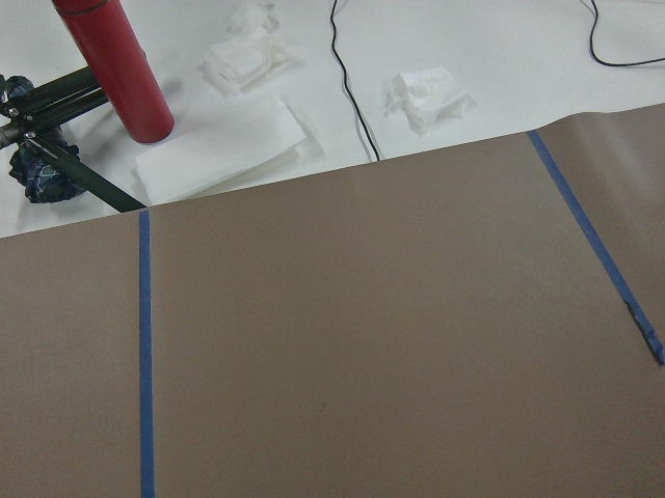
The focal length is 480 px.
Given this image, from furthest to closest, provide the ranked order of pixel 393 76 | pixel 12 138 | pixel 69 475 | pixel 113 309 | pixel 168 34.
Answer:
1. pixel 168 34
2. pixel 393 76
3. pixel 12 138
4. pixel 113 309
5. pixel 69 475

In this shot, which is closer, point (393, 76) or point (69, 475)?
point (69, 475)

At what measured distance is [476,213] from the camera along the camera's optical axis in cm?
45.3

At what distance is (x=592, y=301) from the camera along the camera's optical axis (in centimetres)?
40.3

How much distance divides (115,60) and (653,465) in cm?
63.4

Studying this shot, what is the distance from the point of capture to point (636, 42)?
2.325 ft

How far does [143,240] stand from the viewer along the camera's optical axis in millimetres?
459

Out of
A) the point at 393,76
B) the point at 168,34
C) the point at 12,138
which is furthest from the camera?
the point at 168,34

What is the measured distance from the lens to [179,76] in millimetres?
725

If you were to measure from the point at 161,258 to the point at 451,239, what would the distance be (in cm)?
26.8

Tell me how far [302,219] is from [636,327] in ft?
0.978

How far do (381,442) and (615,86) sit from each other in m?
0.601

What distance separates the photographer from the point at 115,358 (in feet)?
1.324

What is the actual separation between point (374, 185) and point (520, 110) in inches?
12.02

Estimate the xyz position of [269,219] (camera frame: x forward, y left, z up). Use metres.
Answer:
(0.463, 0.061, 0.031)

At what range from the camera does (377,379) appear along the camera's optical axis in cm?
38.2

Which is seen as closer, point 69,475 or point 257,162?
point 69,475

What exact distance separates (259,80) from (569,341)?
0.547 metres

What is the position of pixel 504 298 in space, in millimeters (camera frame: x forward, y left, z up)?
(409, -145, -39)

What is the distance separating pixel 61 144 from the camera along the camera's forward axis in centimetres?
61.0

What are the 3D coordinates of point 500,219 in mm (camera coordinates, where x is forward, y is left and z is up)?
(448, -155, 30)

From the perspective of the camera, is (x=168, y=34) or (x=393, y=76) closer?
(x=393, y=76)

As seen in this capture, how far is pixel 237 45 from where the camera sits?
28.59 inches
